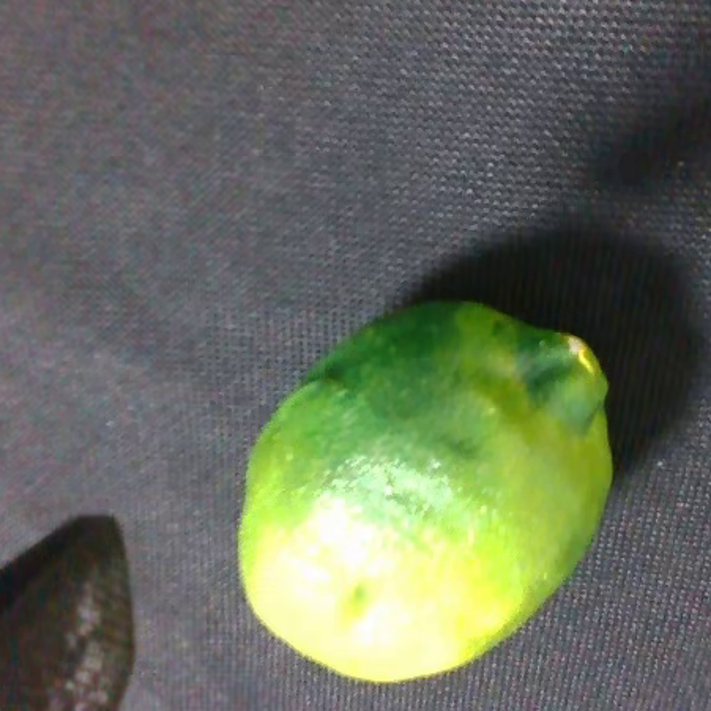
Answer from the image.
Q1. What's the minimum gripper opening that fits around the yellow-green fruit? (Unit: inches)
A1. 2.5 inches

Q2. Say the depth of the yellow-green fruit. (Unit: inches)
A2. 6.2 inches

